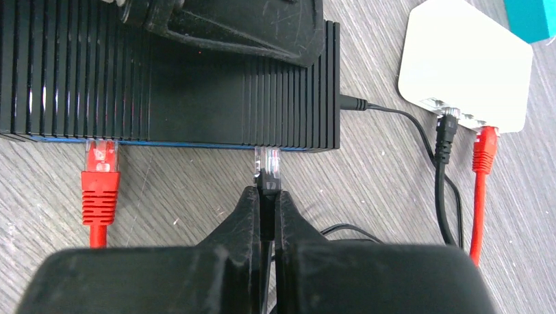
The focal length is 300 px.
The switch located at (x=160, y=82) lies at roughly 4.7 inches from the camera.
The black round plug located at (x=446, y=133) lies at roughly 7.8 inches from the camera.
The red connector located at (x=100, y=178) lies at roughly 4.8 inches from the camera.
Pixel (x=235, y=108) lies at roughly 5.1 inches from the camera.
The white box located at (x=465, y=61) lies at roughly 7.4 inches from the camera.
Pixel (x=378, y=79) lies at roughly 7.7 inches from the camera.
